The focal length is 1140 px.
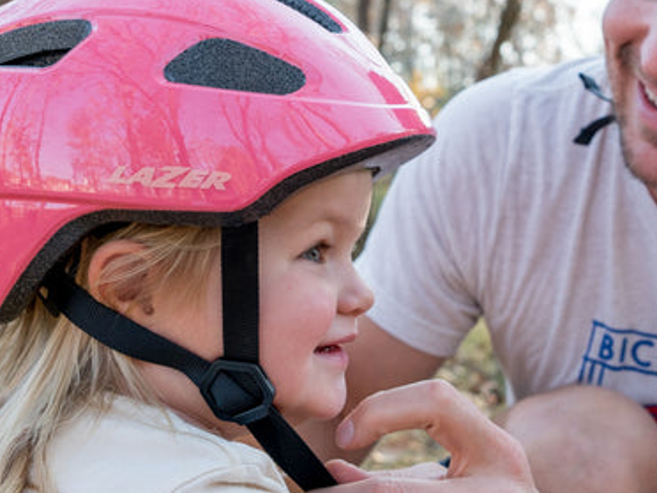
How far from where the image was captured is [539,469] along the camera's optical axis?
2.08 meters

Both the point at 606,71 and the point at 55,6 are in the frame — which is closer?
the point at 55,6

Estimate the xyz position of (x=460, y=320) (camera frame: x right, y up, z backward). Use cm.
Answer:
(31, -17, -264)

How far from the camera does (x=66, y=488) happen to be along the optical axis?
1472mm

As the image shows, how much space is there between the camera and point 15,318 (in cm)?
180

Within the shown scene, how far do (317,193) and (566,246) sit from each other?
98 centimetres

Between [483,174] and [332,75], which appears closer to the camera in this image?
[332,75]

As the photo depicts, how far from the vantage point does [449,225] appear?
2.61 m

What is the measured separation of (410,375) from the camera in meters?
2.62

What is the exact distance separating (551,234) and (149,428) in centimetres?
130

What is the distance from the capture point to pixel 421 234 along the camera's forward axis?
8.59 feet

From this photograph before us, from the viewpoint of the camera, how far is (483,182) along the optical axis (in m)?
2.62

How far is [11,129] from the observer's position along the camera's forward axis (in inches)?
66.4

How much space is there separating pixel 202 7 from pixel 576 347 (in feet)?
4.12

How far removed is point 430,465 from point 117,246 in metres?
0.65

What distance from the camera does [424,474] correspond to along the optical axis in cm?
185

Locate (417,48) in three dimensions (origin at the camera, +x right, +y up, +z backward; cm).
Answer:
(175, 385, -2202)

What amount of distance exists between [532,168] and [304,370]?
110cm

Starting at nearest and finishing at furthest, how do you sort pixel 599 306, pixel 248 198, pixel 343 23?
pixel 248 198
pixel 343 23
pixel 599 306

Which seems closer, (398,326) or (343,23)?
(343,23)

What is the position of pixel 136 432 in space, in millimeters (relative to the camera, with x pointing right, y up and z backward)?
(-253, -246, -1521)

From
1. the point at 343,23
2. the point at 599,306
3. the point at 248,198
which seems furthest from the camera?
the point at 599,306

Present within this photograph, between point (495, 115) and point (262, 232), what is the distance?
3.84 feet
